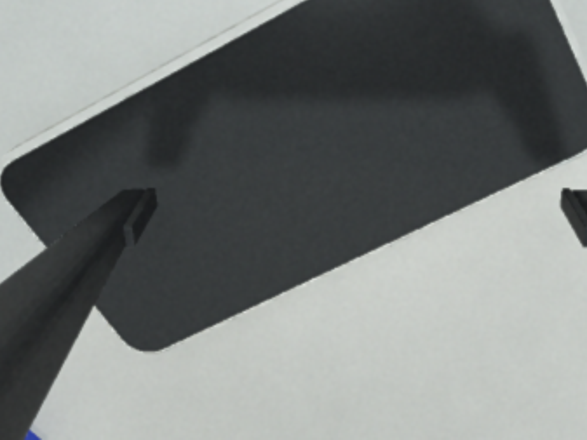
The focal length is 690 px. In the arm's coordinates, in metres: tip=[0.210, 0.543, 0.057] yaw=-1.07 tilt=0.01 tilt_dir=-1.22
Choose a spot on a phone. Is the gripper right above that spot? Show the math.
Phone: at (323, 126)
Spot straight below the gripper: (357, 176)
Offset right in the image ≈ -0.008 m
Offset up in the image ≈ 0.014 m
Image right, in the arm's axes = (cos(yaw), sin(yaw)) = (cos(-1.07), sin(-1.07)) = (0.480, -0.877)
Image up, in the arm's axes = (-sin(yaw), cos(yaw)) = (0.877, 0.480)
Move = offset right × image right + offset up × image up = -0.008 × (0.480, -0.877) + 0.014 × (0.877, 0.480) = (0.008, 0.014) m
Target = tip + move = (0.210, 0.543) + (0.008, 0.014) = (0.218, 0.557) m
Length of the move = √(0.008² + 0.014²) = 0.016 m
Lined up (within 0.02 m)? 0.016 < 0.02, so yes
